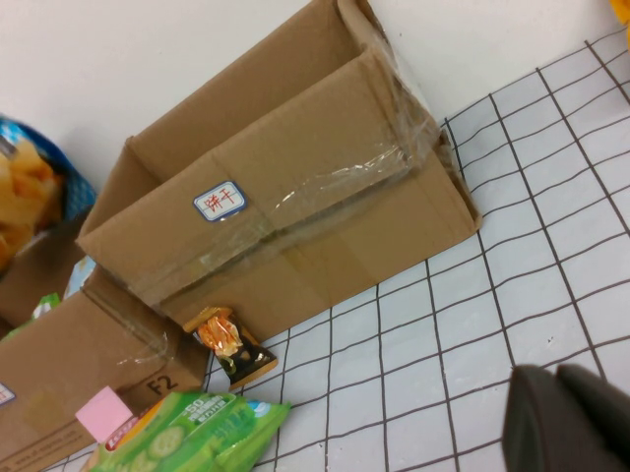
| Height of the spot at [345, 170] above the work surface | 126 millimeters. |
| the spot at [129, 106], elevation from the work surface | 200 millimeters. |
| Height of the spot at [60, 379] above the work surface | 91 millimeters. |
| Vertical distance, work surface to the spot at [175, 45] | 223 millimeters. |
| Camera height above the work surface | 327 millimeters. |
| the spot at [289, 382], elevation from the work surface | 0 millimeters. |
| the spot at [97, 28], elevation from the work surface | 277 millimeters. |
